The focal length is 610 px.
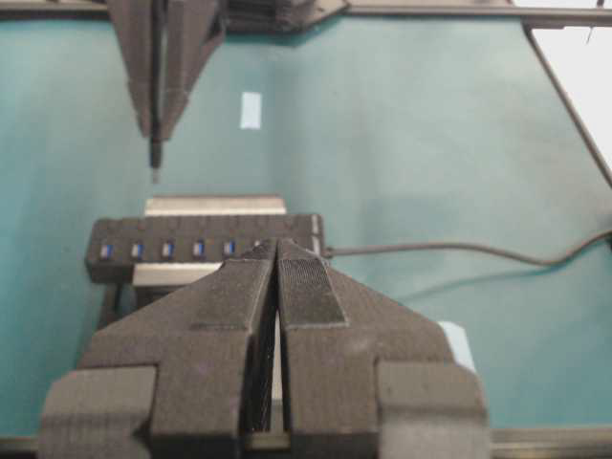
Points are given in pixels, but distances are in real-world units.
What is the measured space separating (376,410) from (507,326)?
41.6cm

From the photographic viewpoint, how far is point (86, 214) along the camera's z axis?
526mm

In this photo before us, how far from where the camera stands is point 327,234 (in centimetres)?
51.6

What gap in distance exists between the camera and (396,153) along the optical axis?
1.940 ft

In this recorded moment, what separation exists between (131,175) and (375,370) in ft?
1.690

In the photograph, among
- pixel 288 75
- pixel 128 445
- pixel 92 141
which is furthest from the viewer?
pixel 288 75

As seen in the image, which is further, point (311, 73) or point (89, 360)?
point (311, 73)

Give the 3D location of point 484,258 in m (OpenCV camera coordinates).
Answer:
(0.156, 0.027, 0.501)

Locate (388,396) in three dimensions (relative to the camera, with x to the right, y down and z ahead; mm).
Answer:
(11, 20, 73)

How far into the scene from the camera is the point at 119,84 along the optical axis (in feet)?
2.168

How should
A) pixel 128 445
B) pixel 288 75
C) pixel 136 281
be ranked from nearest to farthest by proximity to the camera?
pixel 128 445, pixel 136 281, pixel 288 75

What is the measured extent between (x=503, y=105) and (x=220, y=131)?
30.2 centimetres

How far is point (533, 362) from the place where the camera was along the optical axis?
1.427ft

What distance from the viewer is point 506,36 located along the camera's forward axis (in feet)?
2.453

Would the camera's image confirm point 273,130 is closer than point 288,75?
Yes

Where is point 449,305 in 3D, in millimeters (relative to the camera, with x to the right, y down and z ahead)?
(119, 61, 468)

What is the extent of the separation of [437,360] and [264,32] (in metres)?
0.707

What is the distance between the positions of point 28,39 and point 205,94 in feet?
0.802

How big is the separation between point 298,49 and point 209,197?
1.029 ft

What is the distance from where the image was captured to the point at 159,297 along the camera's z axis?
41.7 centimetres

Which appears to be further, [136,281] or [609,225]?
[609,225]

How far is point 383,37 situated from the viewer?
0.739 m

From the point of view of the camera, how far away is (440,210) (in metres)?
0.538
